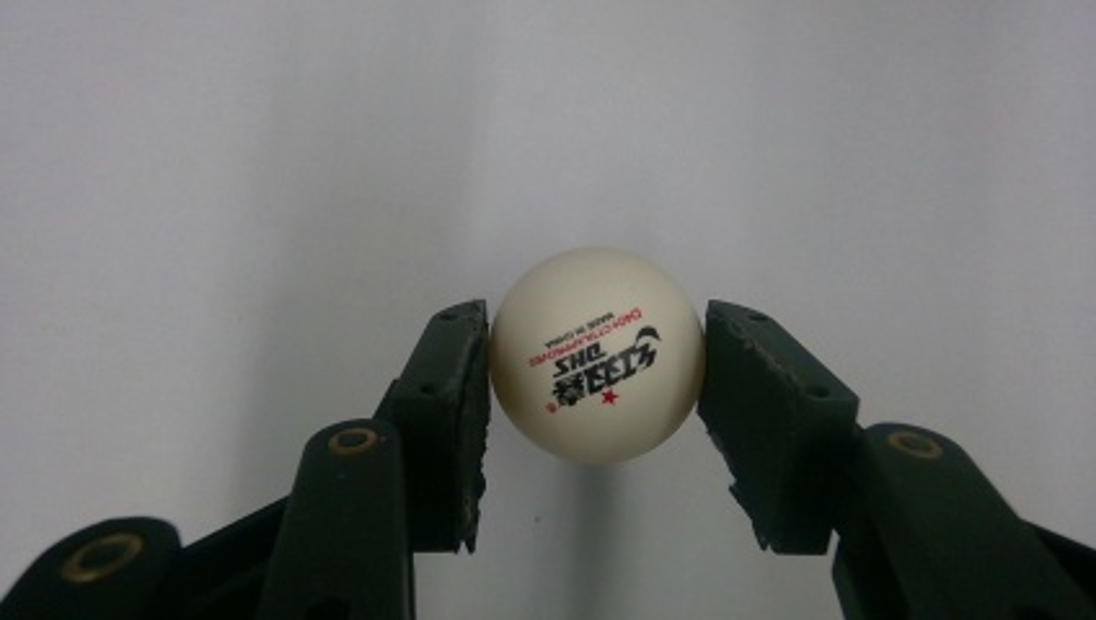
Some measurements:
Question: open gripper how much for the ball at (595,355)? In centimetres, please. Round it. Reply in plain English.
Answer: I'd put it at 3 centimetres.

Question: Find the depth of the ball at (595,355). In centimetres, please. Round it. Reply in plain English.
Answer: It's roughly 8 centimetres from the lens.

